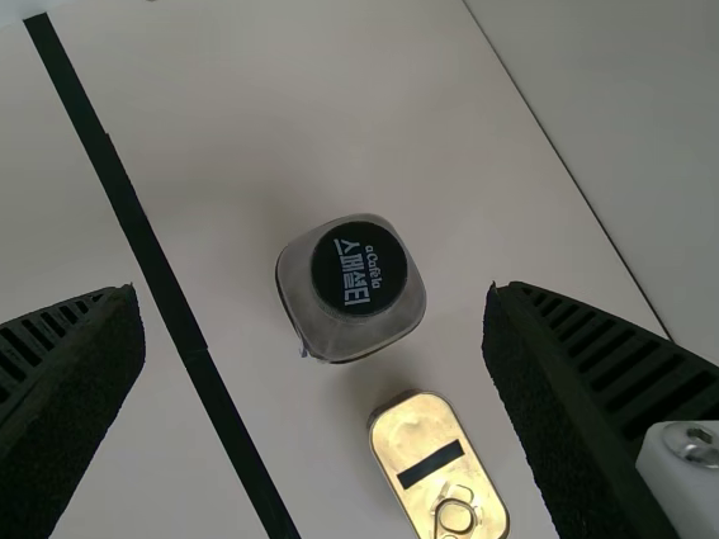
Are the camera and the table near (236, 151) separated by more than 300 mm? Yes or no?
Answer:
yes
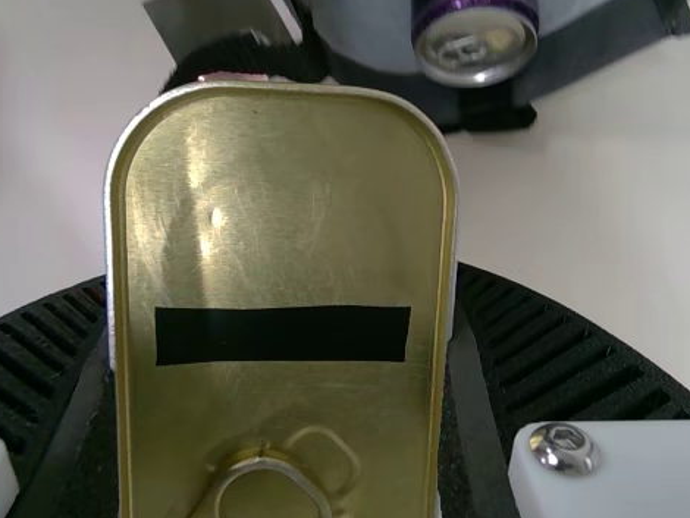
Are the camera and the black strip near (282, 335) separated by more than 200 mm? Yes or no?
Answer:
no
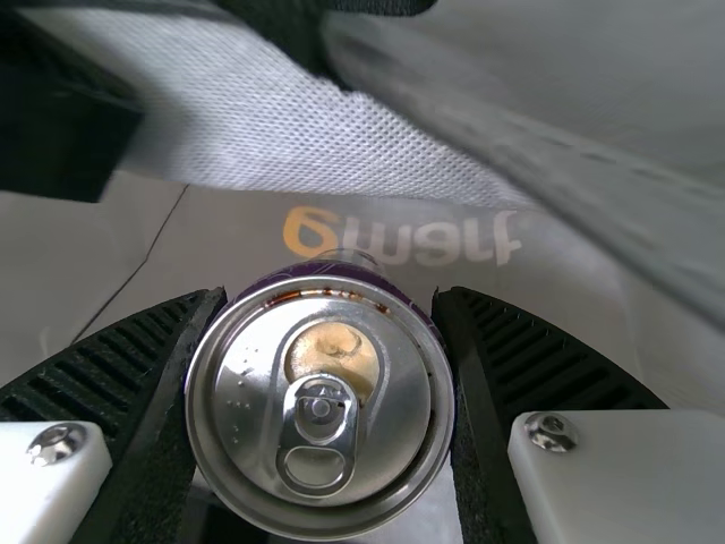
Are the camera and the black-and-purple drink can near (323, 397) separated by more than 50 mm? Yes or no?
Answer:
yes
